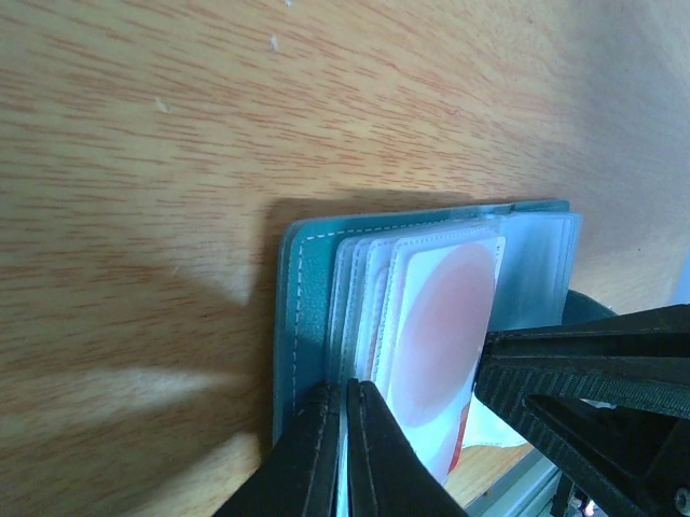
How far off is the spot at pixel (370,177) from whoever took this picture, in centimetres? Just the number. 10.0
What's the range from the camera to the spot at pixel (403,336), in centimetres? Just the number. 10.2
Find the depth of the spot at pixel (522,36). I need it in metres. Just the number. 0.131
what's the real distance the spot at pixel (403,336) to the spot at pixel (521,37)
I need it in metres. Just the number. 0.101
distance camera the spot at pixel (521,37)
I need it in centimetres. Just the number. 13.0
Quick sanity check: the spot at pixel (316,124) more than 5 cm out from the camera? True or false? true
